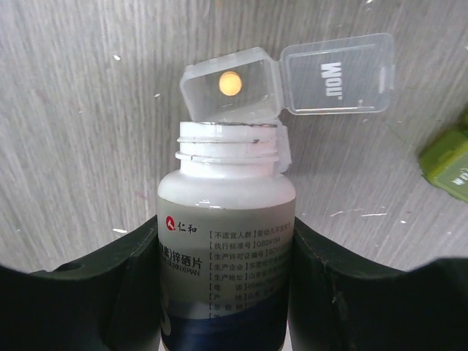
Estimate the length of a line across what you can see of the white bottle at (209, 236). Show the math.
Real size: about 4.6 cm
Endpoints: (159, 236), (292, 236)
Size in the image = 292 - 159 = 133 px
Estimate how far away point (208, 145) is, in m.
0.088
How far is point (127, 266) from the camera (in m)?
0.080
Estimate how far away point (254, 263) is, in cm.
9.0
